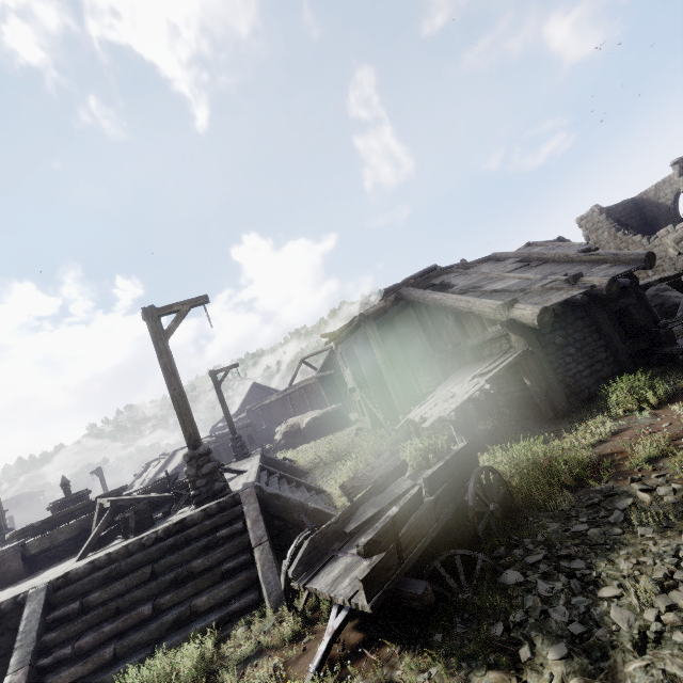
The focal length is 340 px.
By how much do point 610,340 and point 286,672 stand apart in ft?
35.3

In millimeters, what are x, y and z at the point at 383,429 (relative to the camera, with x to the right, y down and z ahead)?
(2041, 4262, 16531)

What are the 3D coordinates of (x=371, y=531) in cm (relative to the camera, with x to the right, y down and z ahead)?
(32, 201, 361)

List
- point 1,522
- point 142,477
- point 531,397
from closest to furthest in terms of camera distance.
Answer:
point 531,397 < point 1,522 < point 142,477

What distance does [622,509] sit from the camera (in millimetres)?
4227

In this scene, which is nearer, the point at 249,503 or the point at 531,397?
the point at 249,503

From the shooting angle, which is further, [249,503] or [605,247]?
[605,247]

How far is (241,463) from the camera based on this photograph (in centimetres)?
1471

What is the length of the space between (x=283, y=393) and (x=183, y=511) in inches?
1238

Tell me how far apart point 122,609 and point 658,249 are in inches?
1222

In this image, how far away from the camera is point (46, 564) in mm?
8422

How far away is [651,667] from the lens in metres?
2.46

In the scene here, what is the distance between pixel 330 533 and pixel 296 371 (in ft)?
121

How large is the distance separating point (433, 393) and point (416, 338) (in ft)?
14.9

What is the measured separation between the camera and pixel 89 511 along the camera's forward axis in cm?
1038

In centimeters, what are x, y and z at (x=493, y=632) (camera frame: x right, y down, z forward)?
(146, 278, 327)

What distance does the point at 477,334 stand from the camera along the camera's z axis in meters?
11.1

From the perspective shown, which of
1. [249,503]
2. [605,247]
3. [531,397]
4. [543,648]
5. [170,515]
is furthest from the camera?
[605,247]

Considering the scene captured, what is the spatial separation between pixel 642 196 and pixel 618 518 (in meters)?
33.3

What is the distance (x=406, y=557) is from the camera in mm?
4008

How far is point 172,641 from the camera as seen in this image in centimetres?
511

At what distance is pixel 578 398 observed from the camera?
8992mm

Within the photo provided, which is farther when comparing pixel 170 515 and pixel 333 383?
pixel 333 383
